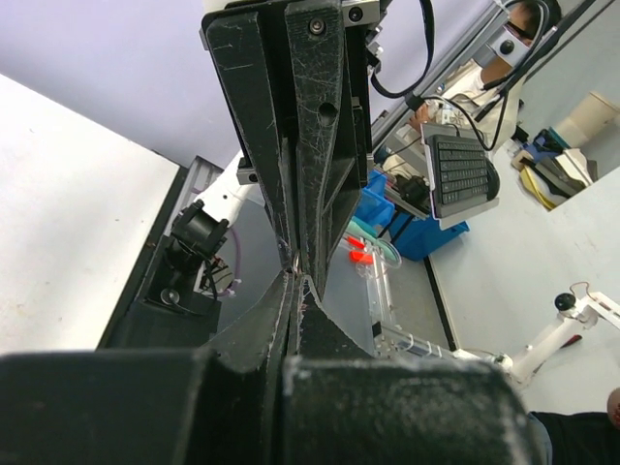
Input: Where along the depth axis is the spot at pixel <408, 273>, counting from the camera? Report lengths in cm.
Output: Estimated at 281.6 cm.
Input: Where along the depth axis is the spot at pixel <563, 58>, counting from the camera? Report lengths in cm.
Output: Estimated at 305.1 cm.
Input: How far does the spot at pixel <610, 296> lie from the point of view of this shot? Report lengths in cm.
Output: Maybe 187.4 cm.
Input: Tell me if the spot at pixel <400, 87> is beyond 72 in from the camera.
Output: No
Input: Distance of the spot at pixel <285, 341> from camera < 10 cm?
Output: Yes
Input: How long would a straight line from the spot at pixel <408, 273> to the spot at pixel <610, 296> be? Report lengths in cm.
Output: The distance is about 121.5 cm.
